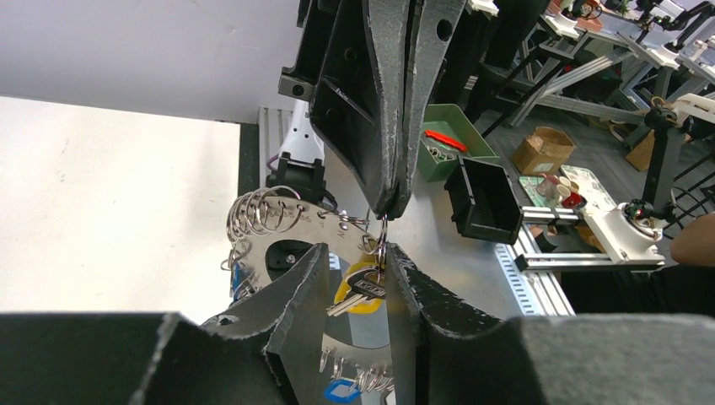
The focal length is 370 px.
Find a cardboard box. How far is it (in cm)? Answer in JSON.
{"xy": [545, 149], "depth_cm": 232.0}
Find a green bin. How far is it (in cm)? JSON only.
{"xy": [445, 120], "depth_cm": 97.4}
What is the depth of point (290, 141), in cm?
52.2
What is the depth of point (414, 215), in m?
0.74
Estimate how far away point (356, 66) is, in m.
0.17
